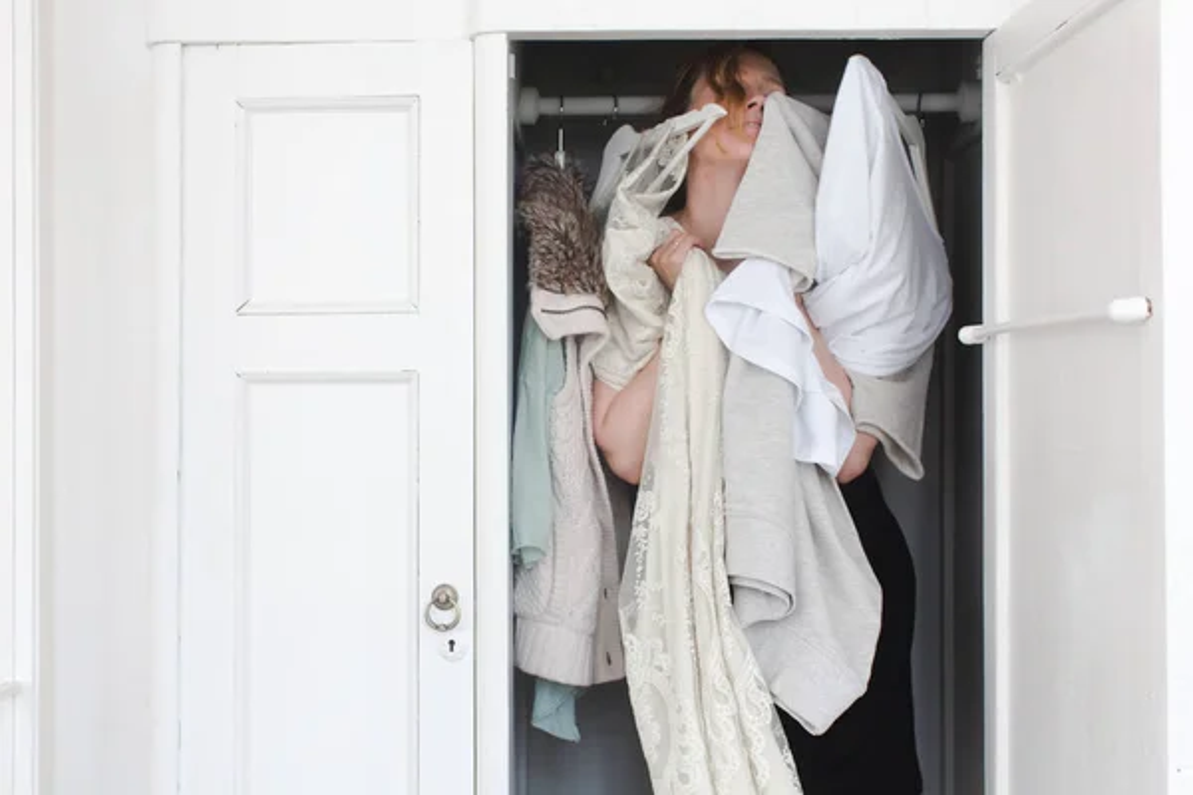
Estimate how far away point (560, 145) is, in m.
1.904
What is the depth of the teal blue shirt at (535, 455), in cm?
181.0
